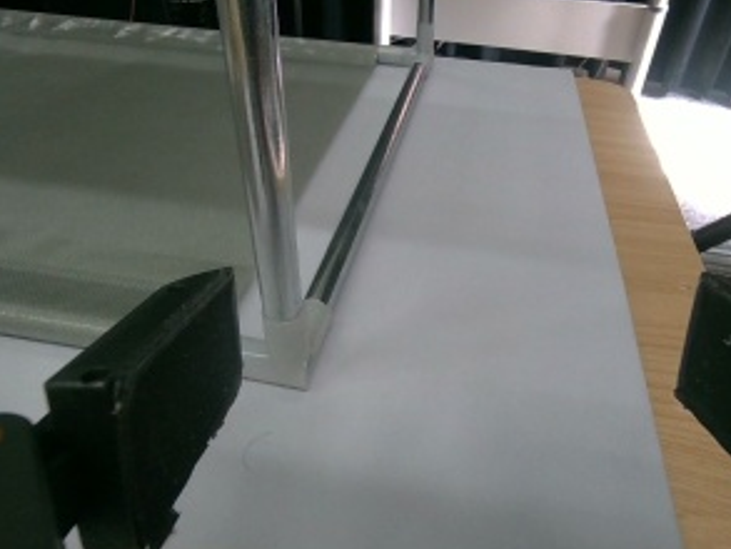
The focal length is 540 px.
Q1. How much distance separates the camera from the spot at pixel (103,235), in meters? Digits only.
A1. 0.210

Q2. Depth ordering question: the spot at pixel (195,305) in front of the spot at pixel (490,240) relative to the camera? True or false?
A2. true

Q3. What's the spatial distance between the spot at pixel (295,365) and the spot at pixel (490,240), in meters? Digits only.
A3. 0.099

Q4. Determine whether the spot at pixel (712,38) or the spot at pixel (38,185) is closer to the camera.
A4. spot at pixel (38,185)

